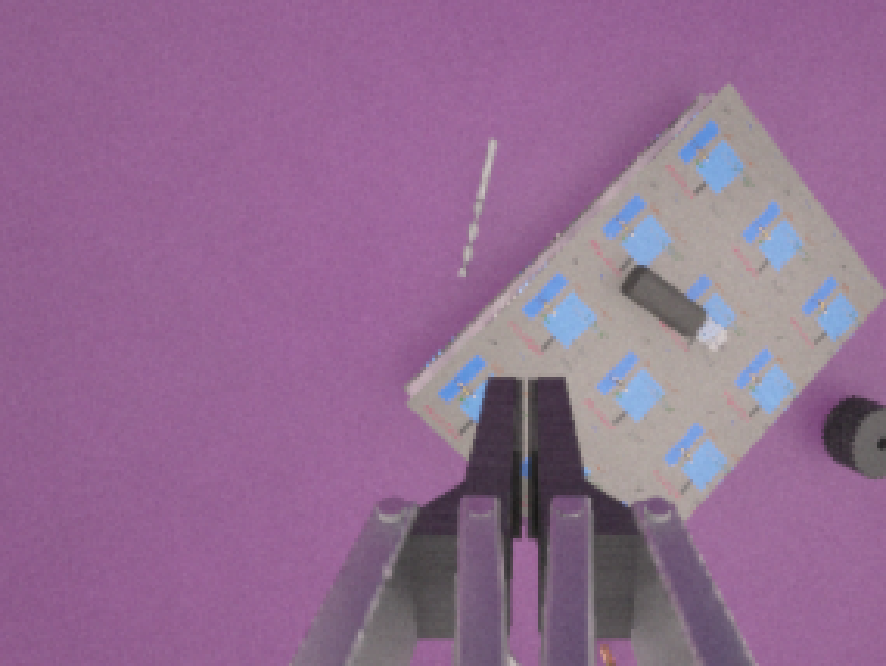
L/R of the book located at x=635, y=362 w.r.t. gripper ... Right.
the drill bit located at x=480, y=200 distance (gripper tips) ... 6.1 inches.
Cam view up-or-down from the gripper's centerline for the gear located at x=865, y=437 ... Down.
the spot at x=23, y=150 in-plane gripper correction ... Left: 7.8 inches, up: 1.9 inches.
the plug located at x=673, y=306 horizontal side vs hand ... Right.
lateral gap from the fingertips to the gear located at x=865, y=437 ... Right: 7.1 inches.
